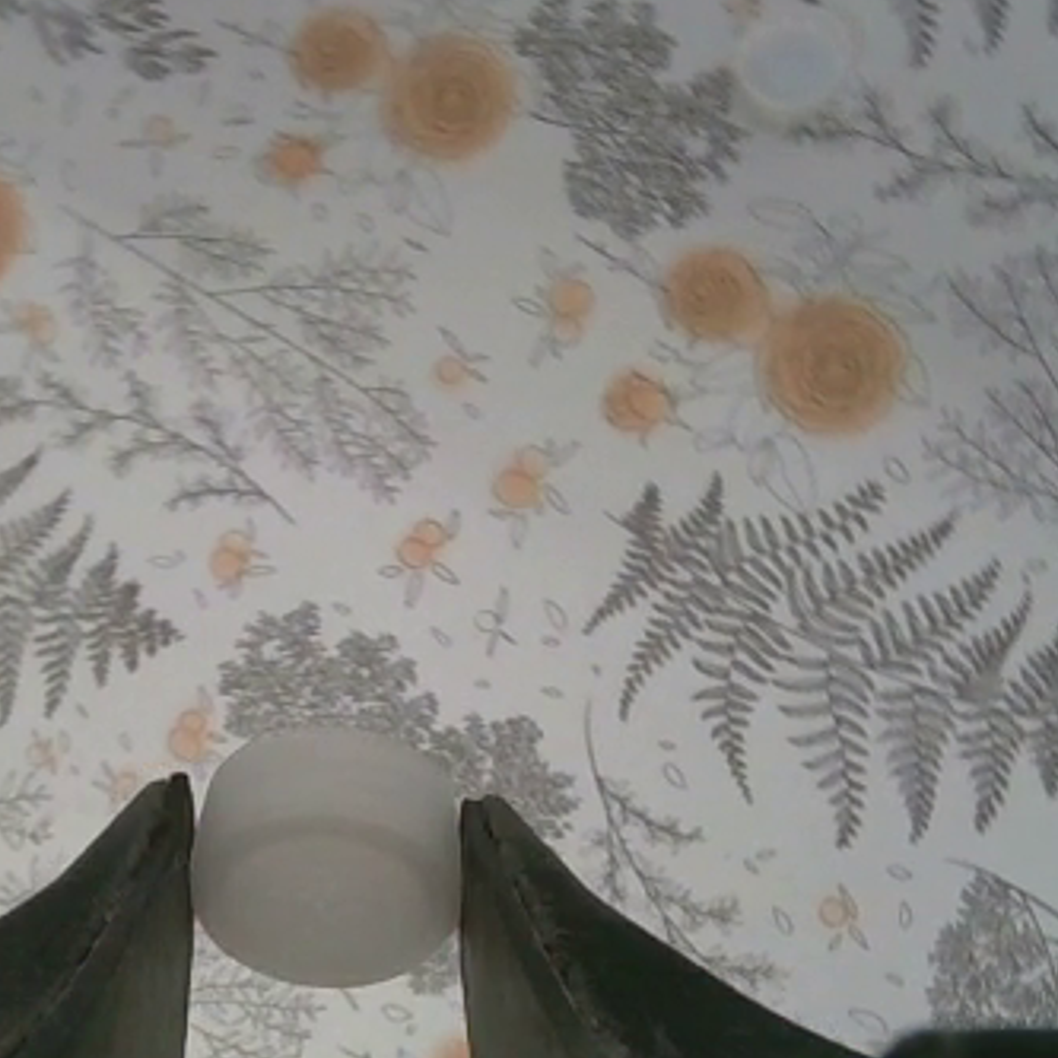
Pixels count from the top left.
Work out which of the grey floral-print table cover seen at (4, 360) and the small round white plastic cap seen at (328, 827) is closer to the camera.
The small round white plastic cap
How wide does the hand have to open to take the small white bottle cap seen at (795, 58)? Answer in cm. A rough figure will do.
Around 3cm
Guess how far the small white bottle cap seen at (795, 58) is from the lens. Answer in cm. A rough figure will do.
Around 37cm
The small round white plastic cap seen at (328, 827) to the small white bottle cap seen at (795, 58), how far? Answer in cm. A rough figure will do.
Around 34cm
